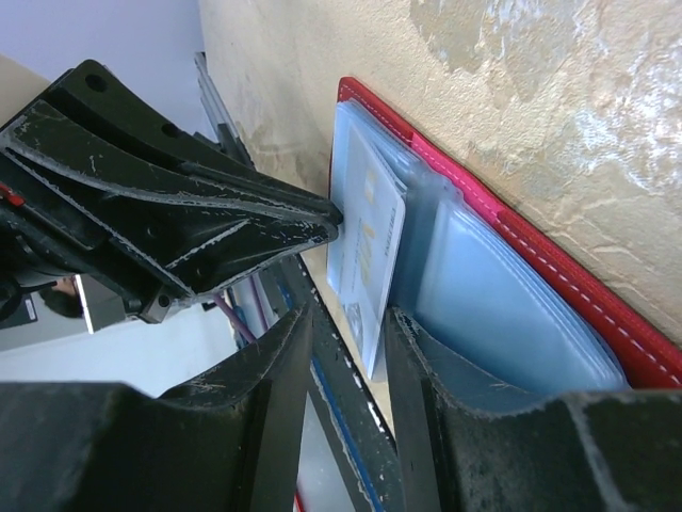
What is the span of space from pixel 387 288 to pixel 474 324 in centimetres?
3.2

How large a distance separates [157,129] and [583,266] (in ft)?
0.544

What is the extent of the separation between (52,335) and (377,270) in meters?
2.893

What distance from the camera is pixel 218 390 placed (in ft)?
0.238

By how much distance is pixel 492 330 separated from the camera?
10.3 centimetres

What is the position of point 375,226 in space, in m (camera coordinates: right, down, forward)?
(0.009, -0.012, 0.138)

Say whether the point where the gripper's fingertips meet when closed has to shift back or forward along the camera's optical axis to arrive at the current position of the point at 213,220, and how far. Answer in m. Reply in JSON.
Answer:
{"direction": "forward", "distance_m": 0.029}

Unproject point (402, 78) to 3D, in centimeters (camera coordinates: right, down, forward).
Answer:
(1.7, -5.8, 13.3)

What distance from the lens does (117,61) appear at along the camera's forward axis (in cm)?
57.0

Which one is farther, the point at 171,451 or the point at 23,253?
the point at 23,253

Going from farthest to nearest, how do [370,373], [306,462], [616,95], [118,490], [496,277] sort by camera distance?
[306,462], [370,373], [496,277], [616,95], [118,490]

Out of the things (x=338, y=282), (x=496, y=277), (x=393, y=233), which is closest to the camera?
(x=496, y=277)

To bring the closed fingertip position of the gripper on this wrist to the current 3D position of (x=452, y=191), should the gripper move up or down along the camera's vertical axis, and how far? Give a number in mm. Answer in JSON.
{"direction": "up", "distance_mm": 37}

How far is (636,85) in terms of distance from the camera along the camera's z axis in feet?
0.226

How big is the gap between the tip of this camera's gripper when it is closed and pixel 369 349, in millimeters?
21

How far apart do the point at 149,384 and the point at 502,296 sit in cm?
292.0

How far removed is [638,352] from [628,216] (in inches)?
0.97

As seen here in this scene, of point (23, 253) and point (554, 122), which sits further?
point (23, 253)

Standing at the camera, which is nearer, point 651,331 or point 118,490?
point 118,490

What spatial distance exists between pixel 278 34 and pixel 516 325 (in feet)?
0.729

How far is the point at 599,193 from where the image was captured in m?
0.079

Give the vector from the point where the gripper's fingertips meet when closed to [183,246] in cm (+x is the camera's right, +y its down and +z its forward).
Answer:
(-7.2, -2.5, 3.7)

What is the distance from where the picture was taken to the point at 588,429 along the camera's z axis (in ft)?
0.103

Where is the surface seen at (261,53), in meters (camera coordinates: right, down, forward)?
(-0.061, -0.144, 0.288)

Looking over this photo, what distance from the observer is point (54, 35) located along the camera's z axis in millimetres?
523

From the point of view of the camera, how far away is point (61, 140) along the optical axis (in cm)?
14.8

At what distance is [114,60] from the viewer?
0.568 meters
